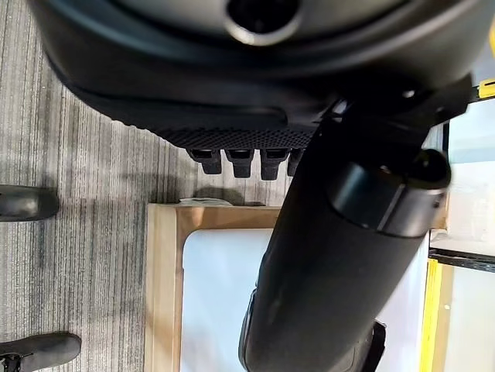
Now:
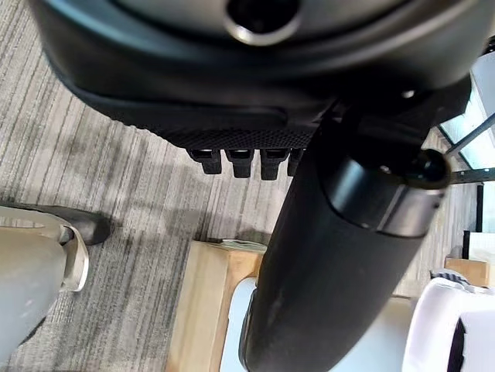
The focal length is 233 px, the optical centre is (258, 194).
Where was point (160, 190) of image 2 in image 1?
[103, 156]
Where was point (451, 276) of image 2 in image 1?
hidden
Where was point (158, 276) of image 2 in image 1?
[121, 240]
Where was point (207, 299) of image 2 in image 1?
[167, 253]
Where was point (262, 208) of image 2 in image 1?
hidden
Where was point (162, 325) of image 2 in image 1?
[134, 282]
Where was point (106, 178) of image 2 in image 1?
[42, 150]
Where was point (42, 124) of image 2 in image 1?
out of view
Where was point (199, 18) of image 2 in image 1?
on the gripper
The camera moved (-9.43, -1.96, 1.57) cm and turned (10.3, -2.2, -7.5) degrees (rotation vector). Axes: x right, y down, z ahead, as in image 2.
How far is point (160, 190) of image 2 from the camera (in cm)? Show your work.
Same point in image 1: (103, 156)
Lens distortion: small
Corrected for the turn = (103, 156) rotated by (-10.3, 2.2, 7.5) degrees = (122, 180)
Parallax in x = 122 - 160 = -38 px
Pixels from centre = 122 - 258 = -136 px
Depth = (focal length * move right - pixels from centre * move ahead) / parallax = (233 * (-9.43) - (-136) * 1.57) / (-38) = (-2197.19 - (-213.52)) / (-38) = -1983.67 / (-38) = 52.2 cm
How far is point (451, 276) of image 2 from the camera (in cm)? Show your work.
Same point in image 1: hidden, so can't triangulate
Depth ~ 28.4 cm
